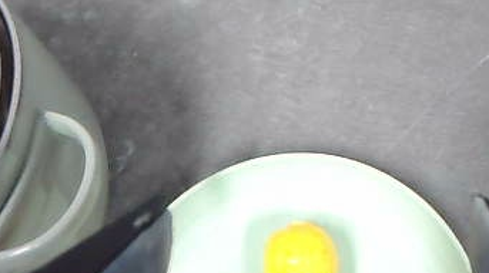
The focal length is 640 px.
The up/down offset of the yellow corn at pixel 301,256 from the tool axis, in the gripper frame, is 13.1 cm down.
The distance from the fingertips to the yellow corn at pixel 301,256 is 21.0 cm.
